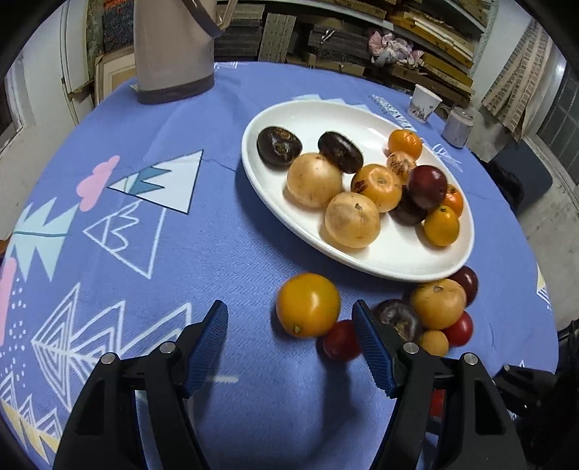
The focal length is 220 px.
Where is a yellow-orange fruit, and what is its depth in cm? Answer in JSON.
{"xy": [307, 306], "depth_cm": 11.5}
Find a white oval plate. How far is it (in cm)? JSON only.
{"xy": [397, 255], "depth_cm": 17.4}
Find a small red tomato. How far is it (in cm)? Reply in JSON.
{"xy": [339, 345], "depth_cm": 11.6}
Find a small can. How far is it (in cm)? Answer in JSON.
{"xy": [458, 126], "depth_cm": 34.0}
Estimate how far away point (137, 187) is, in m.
0.18
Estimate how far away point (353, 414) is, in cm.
11.0
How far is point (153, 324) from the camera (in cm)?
12.0
